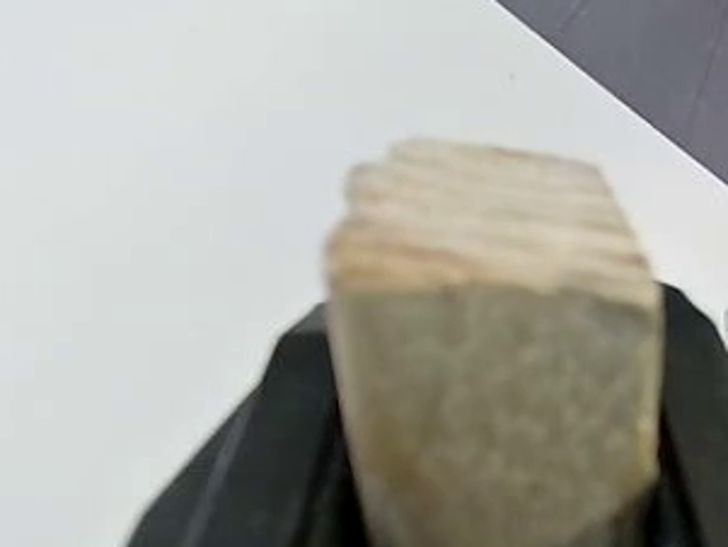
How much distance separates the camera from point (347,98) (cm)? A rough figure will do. About 38 centimeters.
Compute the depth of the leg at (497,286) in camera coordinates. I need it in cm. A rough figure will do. About 6 centimeters.
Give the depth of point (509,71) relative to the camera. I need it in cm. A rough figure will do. About 46 centimeters.
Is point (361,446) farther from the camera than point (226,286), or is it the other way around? Point (226,286).
